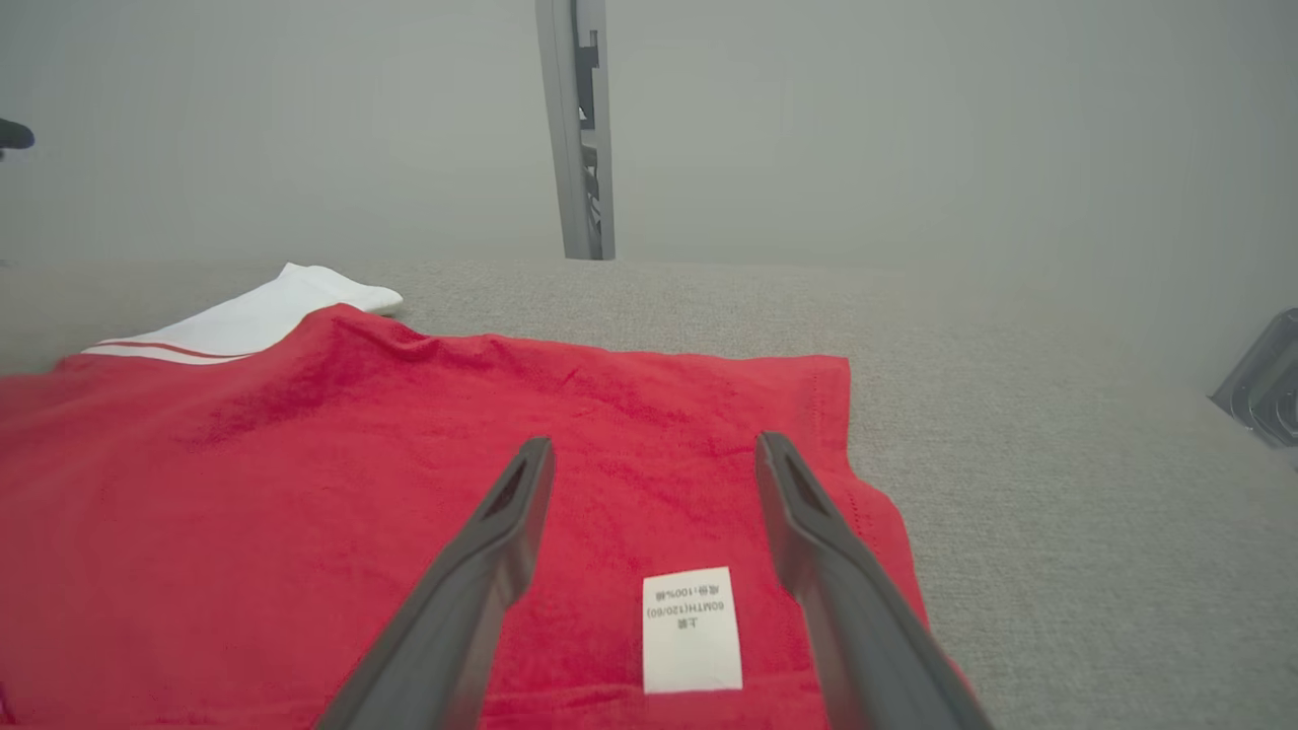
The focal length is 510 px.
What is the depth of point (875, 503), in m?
0.180
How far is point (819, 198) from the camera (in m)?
0.633
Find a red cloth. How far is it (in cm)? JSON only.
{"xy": [253, 507], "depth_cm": 18.8}
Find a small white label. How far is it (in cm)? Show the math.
Pixel: (692, 629)
Opposite edges: (643, 632), (737, 628)
Size in pixels = √((737 - 643)² + (632 - 628)²) = 94 px
Actual size ≈ 2.6 cm
Distance from the camera = focal length × actual size / size in pixels = 510 × 2.6 / 94 = 14.1 cm
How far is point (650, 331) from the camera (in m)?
0.296
